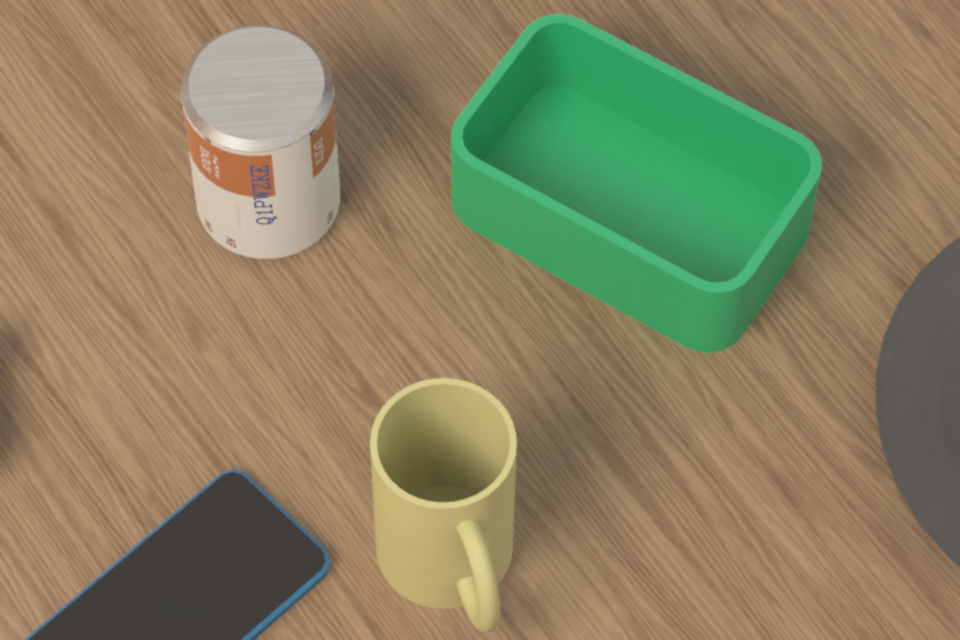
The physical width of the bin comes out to 0.12 meters.
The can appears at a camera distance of 1.47 meters.
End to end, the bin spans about 0.18 meters.
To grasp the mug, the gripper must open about 0.06 meters.
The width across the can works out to 0.07 meters.
